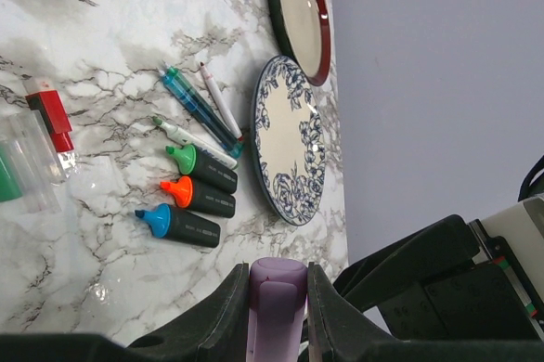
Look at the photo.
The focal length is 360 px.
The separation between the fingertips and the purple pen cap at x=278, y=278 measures 1.4 cm.
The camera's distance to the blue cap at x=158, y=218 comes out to 27.0 cm.
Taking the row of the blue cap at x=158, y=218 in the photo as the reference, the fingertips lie below it.
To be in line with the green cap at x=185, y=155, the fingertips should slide 8.4 cm left.
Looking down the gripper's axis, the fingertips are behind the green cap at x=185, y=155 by 15.5 cm.
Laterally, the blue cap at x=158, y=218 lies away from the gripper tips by 9.6 cm left.
